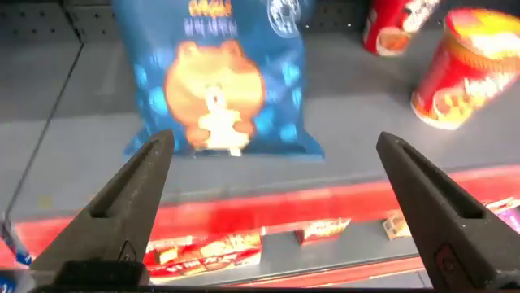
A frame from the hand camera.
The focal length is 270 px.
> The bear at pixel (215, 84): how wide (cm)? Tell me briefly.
The bear at pixel (215, 84) has a width of 8.9 cm.
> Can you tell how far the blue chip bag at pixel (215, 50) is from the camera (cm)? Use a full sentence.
Measured from the camera, the blue chip bag at pixel (215, 50) is 22.4 cm away.
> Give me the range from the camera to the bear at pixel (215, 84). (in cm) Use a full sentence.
Relative to the camera, the bear at pixel (215, 84) sits at a depth of 23.2 cm.
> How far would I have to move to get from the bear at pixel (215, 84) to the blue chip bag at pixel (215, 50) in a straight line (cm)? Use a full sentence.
In the real scene, the bear at pixel (215, 84) and the blue chip bag at pixel (215, 50) are separated by 2.8 cm, point to point.
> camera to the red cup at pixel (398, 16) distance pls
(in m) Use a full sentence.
From the viewpoint of this photo, the red cup at pixel (398, 16) is 0.366 m away.
